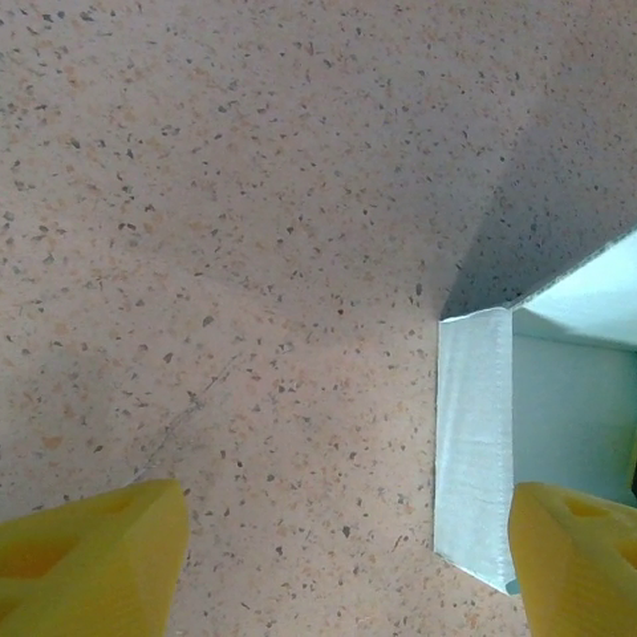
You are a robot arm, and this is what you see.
How far is the paper box at (x=550, y=378) from the end effector fingertips?
A: 1997 mm B: 198 mm C: 924 mm D: 427 mm

B: 198 mm

